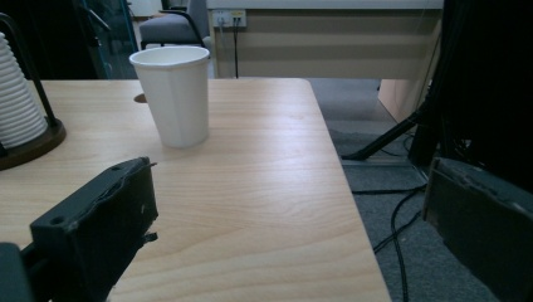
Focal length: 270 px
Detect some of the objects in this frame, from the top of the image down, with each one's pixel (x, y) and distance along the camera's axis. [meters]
white power outlet: [229, 18], 1.389 m
gray office chair: [190, 25], 3.118 m
white paper cup: [174, 79], 0.243 m
black cable: [385, 242], 0.989 m
black cable: [404, 277], 0.874 m

